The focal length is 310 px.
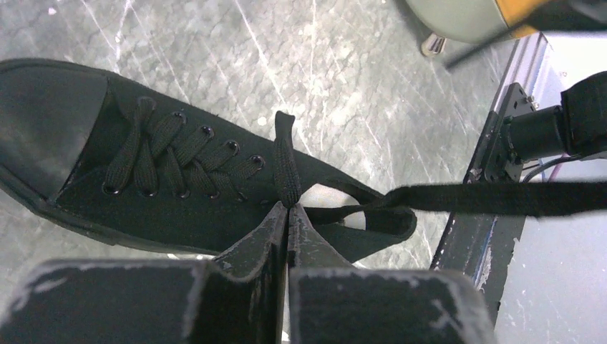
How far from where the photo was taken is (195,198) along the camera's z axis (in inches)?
6.73

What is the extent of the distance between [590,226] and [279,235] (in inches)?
26.51

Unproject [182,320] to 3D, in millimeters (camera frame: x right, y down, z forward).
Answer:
(-12, 15, 31)

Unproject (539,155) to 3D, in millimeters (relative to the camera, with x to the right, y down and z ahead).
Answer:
(303, -23, 391)

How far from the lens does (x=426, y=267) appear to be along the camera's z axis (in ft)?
1.02

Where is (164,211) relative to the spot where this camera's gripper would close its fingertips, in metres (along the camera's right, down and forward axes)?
(-0.069, 0.003, 0.017)

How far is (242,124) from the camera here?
236 millimetres

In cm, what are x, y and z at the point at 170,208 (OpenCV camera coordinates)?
(-7.2, 1.9, 16.7)

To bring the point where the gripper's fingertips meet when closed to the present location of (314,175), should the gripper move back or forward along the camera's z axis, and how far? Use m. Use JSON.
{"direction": "forward", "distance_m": 0.041}

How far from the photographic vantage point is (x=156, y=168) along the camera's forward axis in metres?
0.16

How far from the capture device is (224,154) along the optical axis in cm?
17.1

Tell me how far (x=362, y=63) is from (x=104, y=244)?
0.27m

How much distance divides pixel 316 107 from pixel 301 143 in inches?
1.50

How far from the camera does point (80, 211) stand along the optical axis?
150mm

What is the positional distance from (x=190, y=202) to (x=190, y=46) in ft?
0.41

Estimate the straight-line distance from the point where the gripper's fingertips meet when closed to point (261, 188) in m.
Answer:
0.03

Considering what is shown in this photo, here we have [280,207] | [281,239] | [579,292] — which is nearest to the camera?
[281,239]

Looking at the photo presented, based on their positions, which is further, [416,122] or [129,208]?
[416,122]

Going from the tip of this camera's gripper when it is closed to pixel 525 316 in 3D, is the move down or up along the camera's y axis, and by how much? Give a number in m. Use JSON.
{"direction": "down", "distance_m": 0.161}

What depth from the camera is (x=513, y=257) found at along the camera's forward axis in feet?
1.28

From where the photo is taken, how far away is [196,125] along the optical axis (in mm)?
169

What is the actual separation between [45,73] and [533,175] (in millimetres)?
526

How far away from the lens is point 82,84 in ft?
0.49

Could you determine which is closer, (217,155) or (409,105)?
(217,155)

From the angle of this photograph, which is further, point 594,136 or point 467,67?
point 467,67

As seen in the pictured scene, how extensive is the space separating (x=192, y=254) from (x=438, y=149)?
28.6cm

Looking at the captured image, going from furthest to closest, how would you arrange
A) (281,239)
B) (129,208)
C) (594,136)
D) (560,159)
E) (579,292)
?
(579,292), (560,159), (594,136), (129,208), (281,239)
